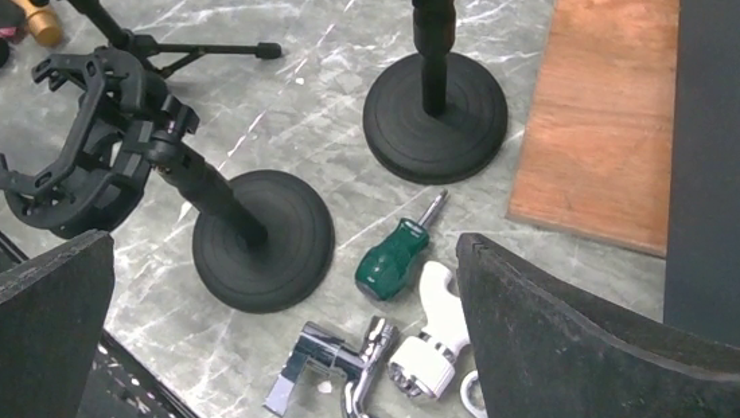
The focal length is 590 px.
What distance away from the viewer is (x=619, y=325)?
90mm

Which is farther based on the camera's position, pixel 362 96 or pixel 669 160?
pixel 362 96

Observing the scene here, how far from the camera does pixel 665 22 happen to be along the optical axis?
453 mm

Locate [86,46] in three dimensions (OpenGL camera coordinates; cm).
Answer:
(-27.0, 15.4, -51.9)

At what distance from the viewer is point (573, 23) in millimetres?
463

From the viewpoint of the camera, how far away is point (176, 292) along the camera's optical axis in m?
0.444

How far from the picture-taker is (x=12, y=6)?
38.1 centimetres

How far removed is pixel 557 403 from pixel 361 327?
33.7cm

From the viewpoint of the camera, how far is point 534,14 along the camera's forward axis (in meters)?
0.482

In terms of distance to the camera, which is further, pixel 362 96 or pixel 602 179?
pixel 362 96

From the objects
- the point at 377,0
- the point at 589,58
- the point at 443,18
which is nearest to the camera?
the point at 443,18

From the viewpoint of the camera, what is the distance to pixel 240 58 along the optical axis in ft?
1.631

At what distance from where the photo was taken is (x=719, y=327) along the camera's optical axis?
1.116 feet

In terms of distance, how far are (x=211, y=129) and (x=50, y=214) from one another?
218 millimetres

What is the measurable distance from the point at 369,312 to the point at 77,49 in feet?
1.212

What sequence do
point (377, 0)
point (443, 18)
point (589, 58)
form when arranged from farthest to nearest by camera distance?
point (377, 0), point (589, 58), point (443, 18)

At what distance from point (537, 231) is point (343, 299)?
0.146 meters

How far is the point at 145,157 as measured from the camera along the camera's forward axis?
0.271m

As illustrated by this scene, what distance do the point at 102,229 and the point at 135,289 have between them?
0.588 ft

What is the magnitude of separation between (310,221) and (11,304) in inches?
13.49

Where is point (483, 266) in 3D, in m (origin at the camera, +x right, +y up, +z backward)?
(0.024, -0.012, -0.129)

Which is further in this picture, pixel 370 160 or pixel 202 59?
pixel 202 59

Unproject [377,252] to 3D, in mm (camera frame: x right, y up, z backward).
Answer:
(4, -29, -410)
